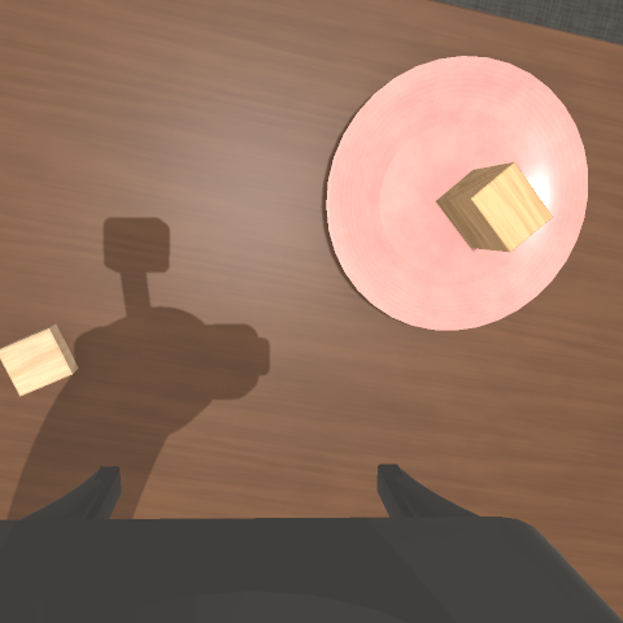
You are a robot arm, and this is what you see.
Give the vertical distance between the gripper's pointing direction and the spot at pixel (95, 244) in the hand-mounted camera view. Measure in millimetres. No need to be exact. Answer in a sentence.
Shift 55 millimetres up to line up.
Give the vertical distance between the gripper's pointing direction and the plate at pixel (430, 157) in the hand-mounted camera view. Measure in millimetres. No need to be exact. Answer in a sentence.
Shift 121 millimetres up to line up.
Give the vertical distance between the gripper's pointing direction and the spot at pixel (496, 101) in the hand-mounted camera view. Measure in millimetres. No need to be exact. Answer in a sentence.
Shift 161 millimetres up to line up.
Give the vertical distance between the gripper's pointing direction and the block at (495, 208) in the hand-mounted camera view. Measure in millimetres. No need to be exact. Answer in a sentence.
Shift 81 millimetres up to line up.
I want to know the distance between the gripper fingertips and the block at (36, 360). Measure in millimetres. No need to be exact. Tell me briefly.
My estimate: 286 millimetres.
would 170 millimetres of forward travel leave the gripper short of the plate
Yes
Q: lateral offset of the plate from the end effector's fingertips. Measure in millimetres. No need to be exact. Tell me briefly.
Best guess: 141 millimetres right.
Give the horizontal offset in the image from the fingertips to the block at (495, 208). Measure in millimetres. No need to be exact. Tell me briefly.
Should be 168 millimetres right.
